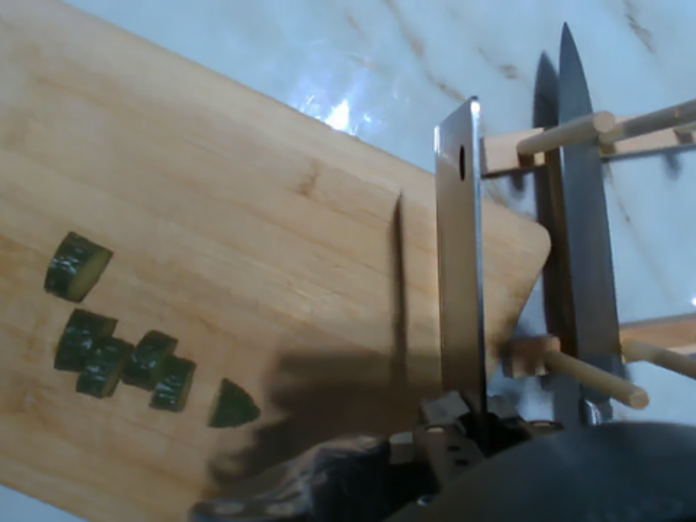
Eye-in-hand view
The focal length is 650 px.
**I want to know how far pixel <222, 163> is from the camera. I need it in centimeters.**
approx. 33.4 cm

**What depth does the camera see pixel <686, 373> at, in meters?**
approx. 0.292 m

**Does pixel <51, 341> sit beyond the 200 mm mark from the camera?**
yep

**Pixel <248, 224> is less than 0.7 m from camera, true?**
yep

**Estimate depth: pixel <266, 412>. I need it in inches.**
approx. 13.4 in

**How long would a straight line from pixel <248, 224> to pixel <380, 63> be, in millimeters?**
approx. 113 mm

